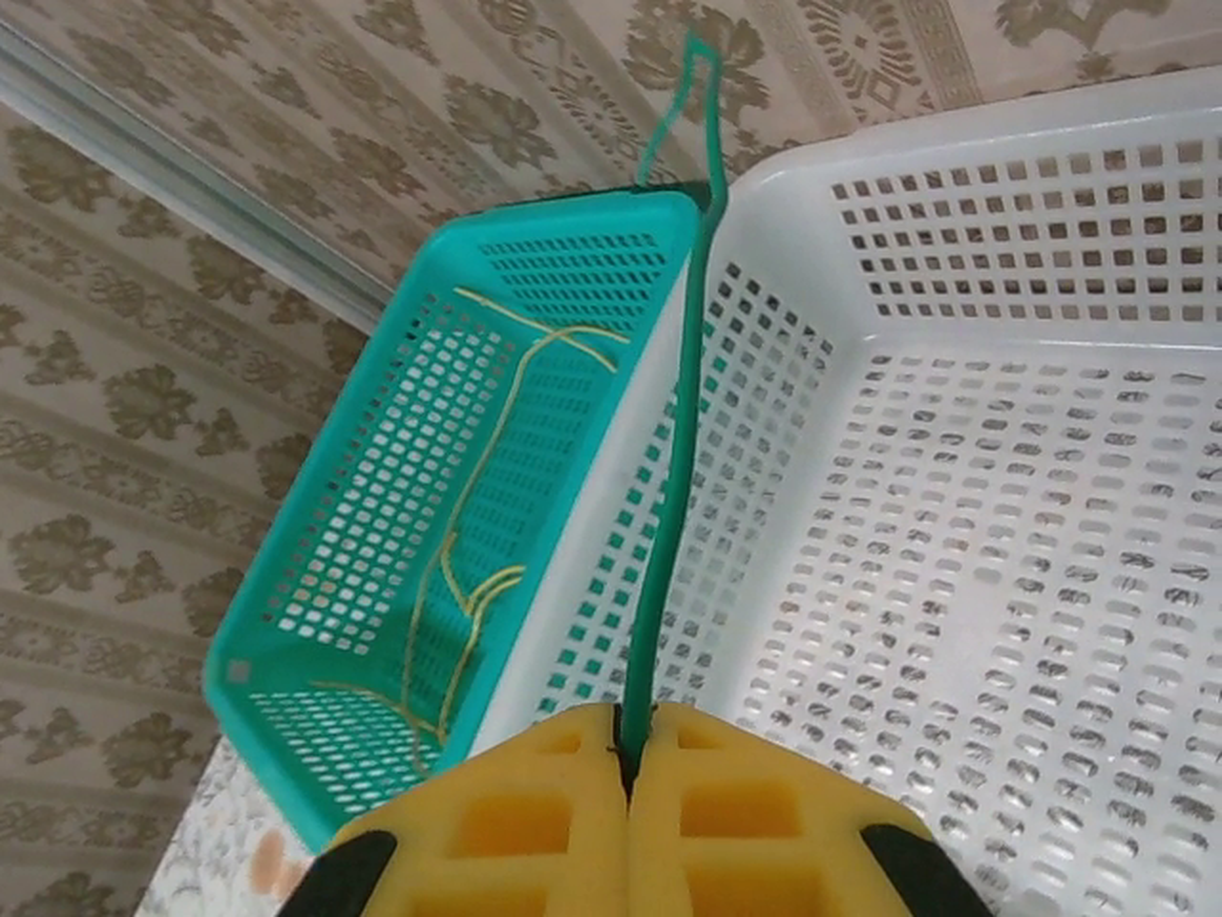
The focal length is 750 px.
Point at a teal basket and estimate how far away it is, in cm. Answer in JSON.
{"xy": [308, 692], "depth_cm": 47.5}
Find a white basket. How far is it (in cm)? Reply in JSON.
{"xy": [948, 591], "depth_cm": 31.1}
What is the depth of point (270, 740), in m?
0.402
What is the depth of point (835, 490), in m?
0.360
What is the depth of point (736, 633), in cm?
35.3
